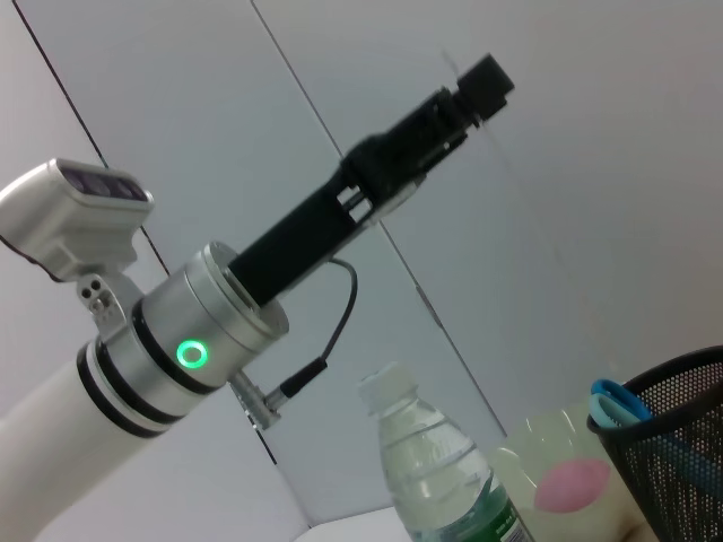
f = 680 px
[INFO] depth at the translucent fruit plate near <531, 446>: 23.6 inches
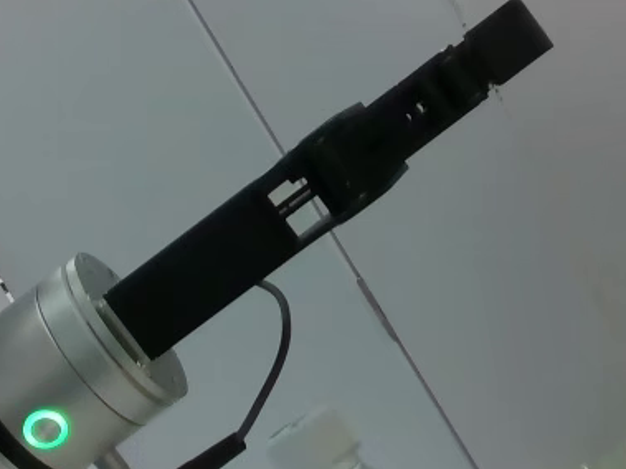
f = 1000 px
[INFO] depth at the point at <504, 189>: 22.7 inches
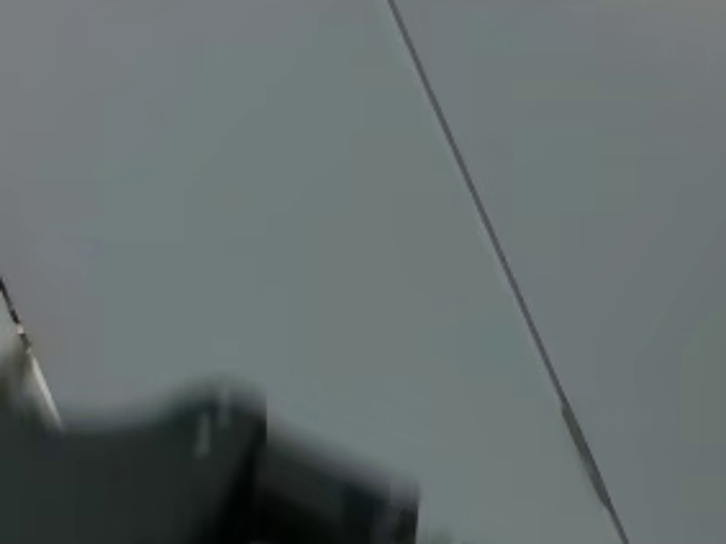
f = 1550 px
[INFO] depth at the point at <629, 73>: 24.4 inches
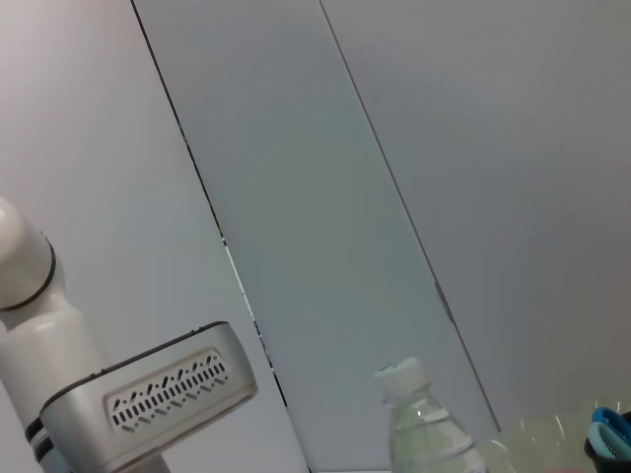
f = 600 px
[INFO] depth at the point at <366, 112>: 27.3 inches
